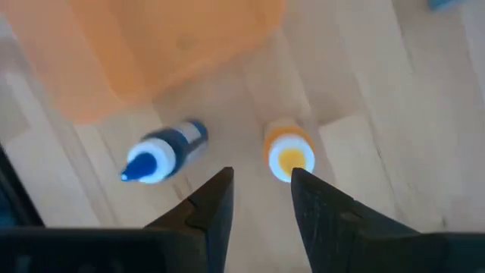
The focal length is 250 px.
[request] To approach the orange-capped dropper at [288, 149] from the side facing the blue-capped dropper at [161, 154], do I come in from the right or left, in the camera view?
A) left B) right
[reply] A) left
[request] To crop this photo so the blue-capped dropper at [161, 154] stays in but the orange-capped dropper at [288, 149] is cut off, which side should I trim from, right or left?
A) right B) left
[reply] A) right
